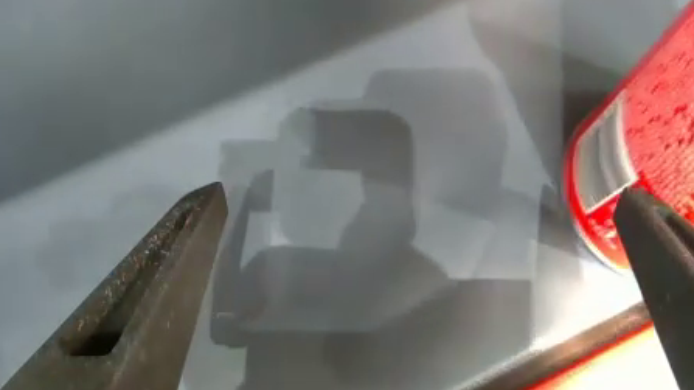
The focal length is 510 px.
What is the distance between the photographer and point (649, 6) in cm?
17.9

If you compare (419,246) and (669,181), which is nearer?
(669,181)

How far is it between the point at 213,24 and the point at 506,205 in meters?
0.12

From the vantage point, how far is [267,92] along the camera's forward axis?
0.579ft

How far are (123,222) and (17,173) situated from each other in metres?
0.04

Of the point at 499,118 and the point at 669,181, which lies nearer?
the point at 669,181

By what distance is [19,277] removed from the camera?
165mm

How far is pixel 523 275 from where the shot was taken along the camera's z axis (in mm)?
153

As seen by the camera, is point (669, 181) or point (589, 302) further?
point (589, 302)

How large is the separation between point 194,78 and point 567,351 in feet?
0.49

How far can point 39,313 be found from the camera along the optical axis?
6.36 inches

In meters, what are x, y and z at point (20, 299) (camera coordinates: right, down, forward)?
(-0.102, 0.033, 0.163)

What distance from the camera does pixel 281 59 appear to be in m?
0.18

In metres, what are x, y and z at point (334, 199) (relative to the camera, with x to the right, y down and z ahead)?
(-0.004, 0.002, 0.164)

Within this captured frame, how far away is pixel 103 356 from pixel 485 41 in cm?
15.1

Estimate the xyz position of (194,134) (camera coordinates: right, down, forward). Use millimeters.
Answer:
(-50, -20, 174)

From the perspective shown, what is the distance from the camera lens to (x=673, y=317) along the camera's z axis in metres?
0.09

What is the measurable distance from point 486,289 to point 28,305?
0.14m

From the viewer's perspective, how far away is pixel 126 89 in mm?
181

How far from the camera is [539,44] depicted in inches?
6.86

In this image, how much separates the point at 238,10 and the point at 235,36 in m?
0.01
